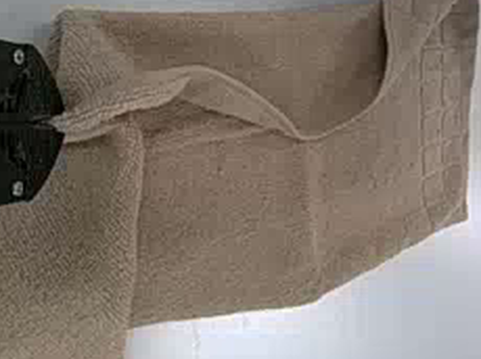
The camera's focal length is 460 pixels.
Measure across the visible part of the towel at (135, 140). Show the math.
Physical span: about 19.0 cm
Opposite edges: (106, 10), (175, 318)
Span in pixels = sqrt((175 - 106)^2 + (318 - 10)^2) = 316 px
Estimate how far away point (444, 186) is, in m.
0.421
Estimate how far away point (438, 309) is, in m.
0.453
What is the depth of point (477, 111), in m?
0.450
